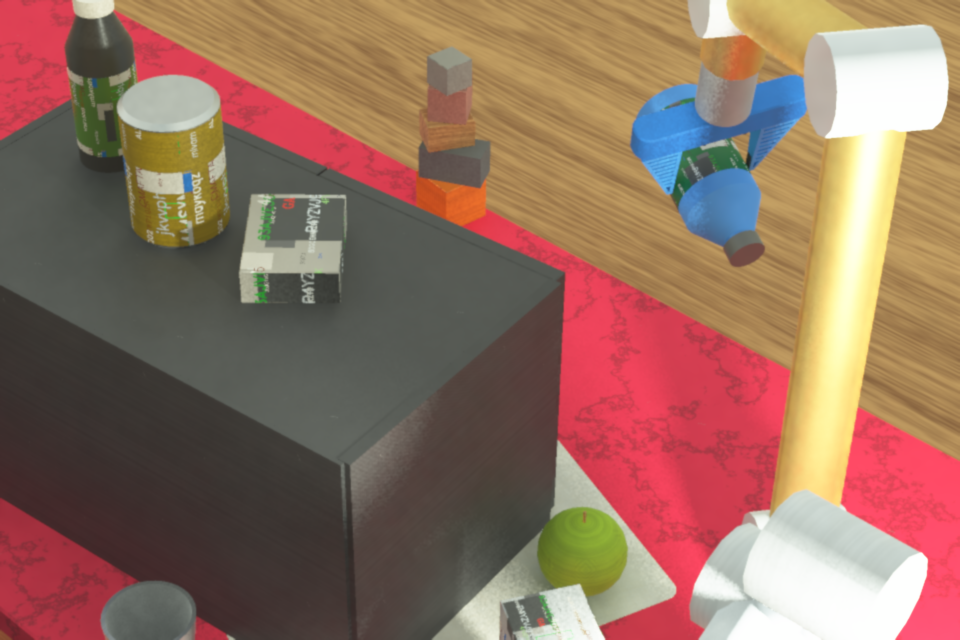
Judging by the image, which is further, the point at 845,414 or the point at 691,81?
the point at 691,81

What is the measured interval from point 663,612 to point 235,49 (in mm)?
2045

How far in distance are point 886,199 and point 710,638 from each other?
301 millimetres

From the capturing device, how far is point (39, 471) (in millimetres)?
1513

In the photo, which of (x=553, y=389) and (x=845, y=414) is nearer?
(x=845, y=414)

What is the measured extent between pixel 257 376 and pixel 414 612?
22.5 cm

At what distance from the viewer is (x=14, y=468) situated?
1536mm

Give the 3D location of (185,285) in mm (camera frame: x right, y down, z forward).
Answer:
(-214, -25, 1405)

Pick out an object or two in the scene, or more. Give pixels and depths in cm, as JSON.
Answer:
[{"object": "bottle", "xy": [99, 81], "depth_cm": 146.5}, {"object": "box", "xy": [294, 249], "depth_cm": 139.3}]

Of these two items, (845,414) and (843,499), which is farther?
(843,499)

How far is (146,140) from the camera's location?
1.378 metres

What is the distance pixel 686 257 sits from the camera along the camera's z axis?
9.436 feet

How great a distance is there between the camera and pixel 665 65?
3.304 m

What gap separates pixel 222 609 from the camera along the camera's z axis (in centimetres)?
144.9

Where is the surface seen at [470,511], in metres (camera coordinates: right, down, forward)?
(-0.007, 0.142, 1.433)

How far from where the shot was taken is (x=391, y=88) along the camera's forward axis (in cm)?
323.6

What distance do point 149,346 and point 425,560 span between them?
0.252m

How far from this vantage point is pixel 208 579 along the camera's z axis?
1439 mm
